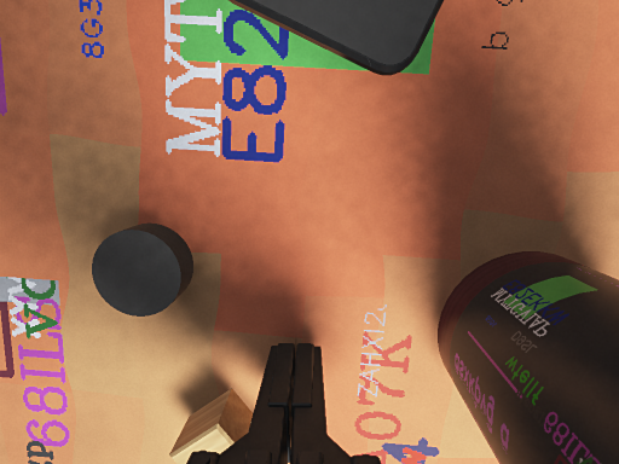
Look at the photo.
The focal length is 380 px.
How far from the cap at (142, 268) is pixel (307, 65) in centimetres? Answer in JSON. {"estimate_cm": 9.1}
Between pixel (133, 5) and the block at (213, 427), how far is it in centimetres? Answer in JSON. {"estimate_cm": 14.9}
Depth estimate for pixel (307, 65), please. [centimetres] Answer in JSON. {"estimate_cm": 13.1}
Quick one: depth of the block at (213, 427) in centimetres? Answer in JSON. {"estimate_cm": 13.5}
